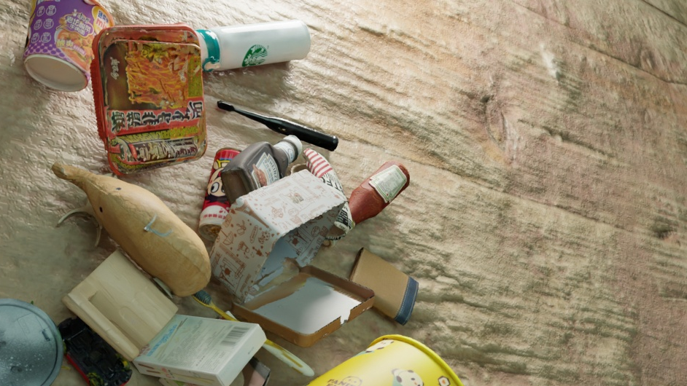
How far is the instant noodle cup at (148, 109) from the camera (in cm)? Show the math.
Edges: (147, 25), (147, 169)
True span across the line of sight ≈ 19.4 cm
Apparent span = 169 − 25 = 144 px
Focal length ≈ 670 px
Depth = focal length × true span ÷ apparent span = 670 × 19.4 ÷ 144 = 90.3 cm
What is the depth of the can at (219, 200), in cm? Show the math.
Edges: (230, 147), (207, 240)
True span across the line of sight ≈ 13.7 cm
Apparent span = √((230 − 207)² + (240 − 147)²) = 96 px
Depth = focal length × true span ÷ apparent span = 670 × 13.7 ÷ 96 = 95.6 cm
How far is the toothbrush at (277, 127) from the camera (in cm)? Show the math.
Edges: (216, 102), (337, 145)
True span across the line of sight ≈ 20.7 cm
Apparent span = √((337 − 216)² + (145 − 102)²) = 128 px
Depth = focal length × true span ÷ apparent span = 670 × 20.7 ÷ 128 = 108.4 cm
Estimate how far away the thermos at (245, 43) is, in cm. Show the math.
Edges: (201, 50), (310, 38)
True span across the line of sight ≈ 17.7 cm
Apparent span = √((310 − 201)² + (50 − 38)²) = 110 px
Depth = focal length × true span ÷ apparent span = 670 × 17.7 ÷ 110 = 107.8 cm
